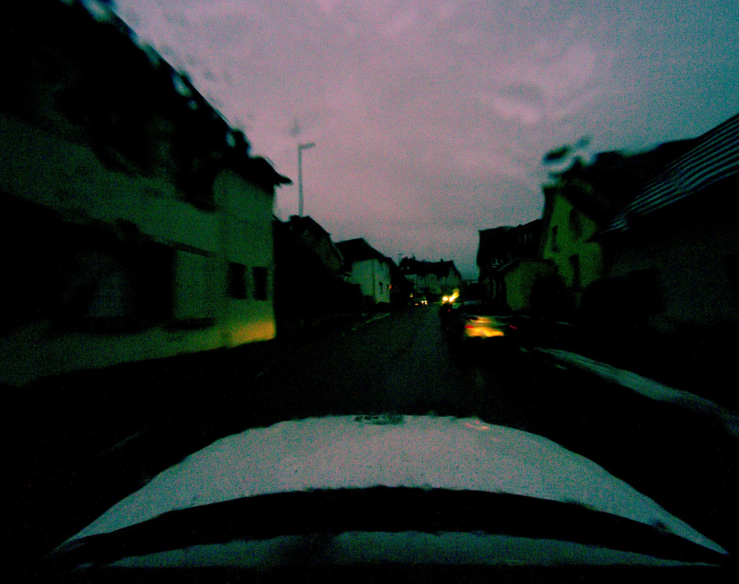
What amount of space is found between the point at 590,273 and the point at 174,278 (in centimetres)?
1551

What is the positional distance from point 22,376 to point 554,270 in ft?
73.5

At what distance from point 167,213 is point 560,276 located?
17.2m

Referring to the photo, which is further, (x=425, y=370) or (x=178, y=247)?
(x=178, y=247)

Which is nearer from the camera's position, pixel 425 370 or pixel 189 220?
pixel 425 370

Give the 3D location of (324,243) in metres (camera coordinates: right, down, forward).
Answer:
(-4.62, -5.01, 32.98)

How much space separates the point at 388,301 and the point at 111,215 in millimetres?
34249

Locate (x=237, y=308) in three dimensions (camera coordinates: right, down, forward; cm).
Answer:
(-388, 50, 932)

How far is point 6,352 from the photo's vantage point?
436 centimetres

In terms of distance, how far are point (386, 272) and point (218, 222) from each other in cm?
3047

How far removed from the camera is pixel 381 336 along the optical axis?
1238 cm

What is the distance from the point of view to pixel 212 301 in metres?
8.33

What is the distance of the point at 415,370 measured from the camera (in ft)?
21.9

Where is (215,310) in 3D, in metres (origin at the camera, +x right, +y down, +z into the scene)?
(-4.07, 0.48, 8.43)

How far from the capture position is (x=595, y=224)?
13069 mm

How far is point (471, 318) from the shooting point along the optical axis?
30.3 feet

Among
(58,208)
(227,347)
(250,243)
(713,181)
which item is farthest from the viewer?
(250,243)

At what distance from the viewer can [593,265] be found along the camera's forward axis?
1327 centimetres

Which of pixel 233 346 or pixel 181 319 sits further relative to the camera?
pixel 233 346

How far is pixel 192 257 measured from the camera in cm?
774

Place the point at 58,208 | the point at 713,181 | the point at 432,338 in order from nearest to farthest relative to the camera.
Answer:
the point at 58,208 < the point at 713,181 < the point at 432,338

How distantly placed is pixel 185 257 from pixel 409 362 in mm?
5843

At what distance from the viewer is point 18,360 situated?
14.7 ft
